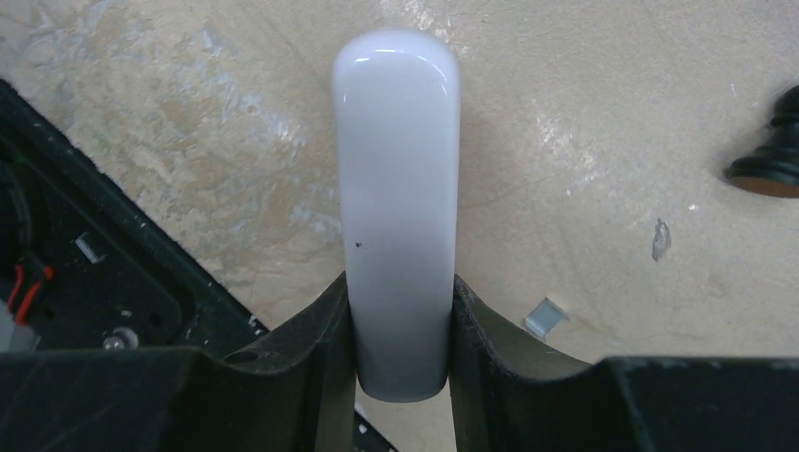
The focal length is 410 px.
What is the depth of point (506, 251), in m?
0.154
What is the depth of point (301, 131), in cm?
15.8
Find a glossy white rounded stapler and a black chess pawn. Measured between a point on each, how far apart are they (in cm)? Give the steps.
Glossy white rounded stapler: at (395, 169), depth ≈ 8.9 cm
Black chess pawn: at (769, 150), depth ≈ 12.0 cm
Difference in the image plane ≈ 11.0 cm
Depth difference = 12.0 − 8.9 = 3.1 cm
Distance = √(difference in the image plane² + depth difference²) = √(11.0² + 3.1²) = 11.4 cm
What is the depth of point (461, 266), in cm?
15.9
